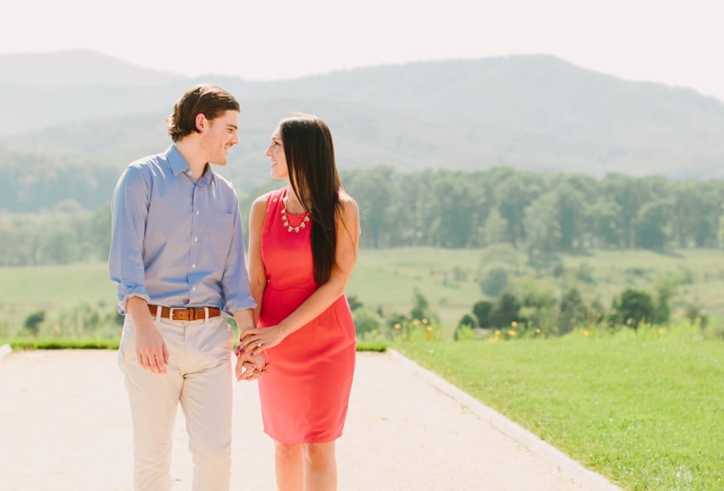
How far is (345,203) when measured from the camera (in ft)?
16.5

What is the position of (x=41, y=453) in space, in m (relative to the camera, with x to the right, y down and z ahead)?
(-2.35, 1.53, 8.86)

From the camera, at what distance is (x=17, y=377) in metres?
13.2

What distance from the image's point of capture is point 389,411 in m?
10.8

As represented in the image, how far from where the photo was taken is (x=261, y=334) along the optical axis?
5.05 meters

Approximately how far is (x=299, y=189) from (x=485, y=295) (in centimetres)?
6735

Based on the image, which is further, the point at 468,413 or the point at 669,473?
the point at 468,413

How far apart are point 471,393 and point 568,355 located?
2.99 metres

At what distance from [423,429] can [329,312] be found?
192 inches

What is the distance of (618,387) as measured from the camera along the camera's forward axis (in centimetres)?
1156

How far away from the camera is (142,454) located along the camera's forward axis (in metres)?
5.05

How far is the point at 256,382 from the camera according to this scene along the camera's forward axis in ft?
41.4

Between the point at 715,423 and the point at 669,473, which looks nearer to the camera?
the point at 669,473

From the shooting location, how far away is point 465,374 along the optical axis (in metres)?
12.8

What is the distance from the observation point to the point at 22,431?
9.78 m

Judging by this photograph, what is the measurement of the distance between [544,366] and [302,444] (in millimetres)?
8339

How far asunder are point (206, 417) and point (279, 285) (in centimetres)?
64

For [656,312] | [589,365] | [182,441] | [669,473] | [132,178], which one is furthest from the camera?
[656,312]

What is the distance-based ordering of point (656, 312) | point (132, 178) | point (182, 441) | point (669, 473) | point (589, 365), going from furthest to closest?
1. point (656, 312)
2. point (589, 365)
3. point (182, 441)
4. point (669, 473)
5. point (132, 178)

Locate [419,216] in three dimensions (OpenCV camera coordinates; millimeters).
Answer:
(3783, -1912, 78331)

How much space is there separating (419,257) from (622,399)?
6579 centimetres

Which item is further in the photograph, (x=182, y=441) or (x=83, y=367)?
(x=83, y=367)

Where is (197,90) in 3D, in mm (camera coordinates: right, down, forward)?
(-687, -652, 5086)
